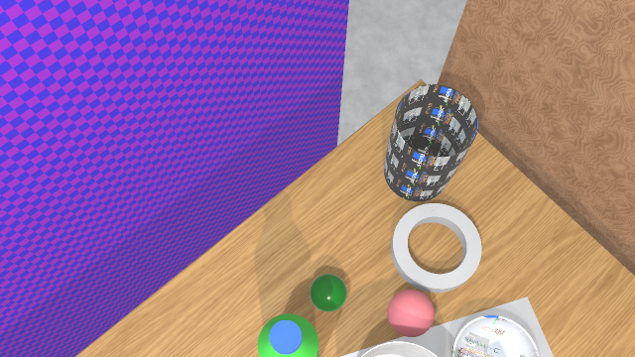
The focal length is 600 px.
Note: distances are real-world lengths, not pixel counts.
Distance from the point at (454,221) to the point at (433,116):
139 mm
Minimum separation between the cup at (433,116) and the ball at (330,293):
144 mm
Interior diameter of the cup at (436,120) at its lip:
94 mm
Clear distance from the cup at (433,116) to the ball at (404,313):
126 mm
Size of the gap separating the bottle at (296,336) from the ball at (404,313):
93 mm
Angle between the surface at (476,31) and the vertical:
0 degrees
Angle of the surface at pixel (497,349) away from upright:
90 degrees
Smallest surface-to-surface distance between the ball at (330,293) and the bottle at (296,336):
33 mm
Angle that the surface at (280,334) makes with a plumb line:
90 degrees
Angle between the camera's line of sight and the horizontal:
68 degrees
